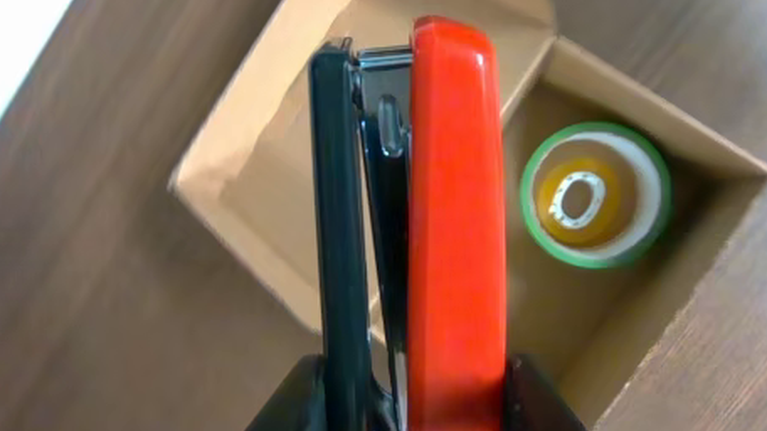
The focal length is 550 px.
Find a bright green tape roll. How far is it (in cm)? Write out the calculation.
Pixel: (608, 133)
Endpoints: (520, 196), (670, 196)
Size in pixels = 670 - 520 = 150 px
True size: about 9.0 cm
Distance from the camera = focal length * true size / size in pixels = 550 * 9.0 / 150 = 33.0 cm
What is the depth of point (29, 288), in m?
0.443
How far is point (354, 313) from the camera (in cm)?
8.2
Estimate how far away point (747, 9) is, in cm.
37.1
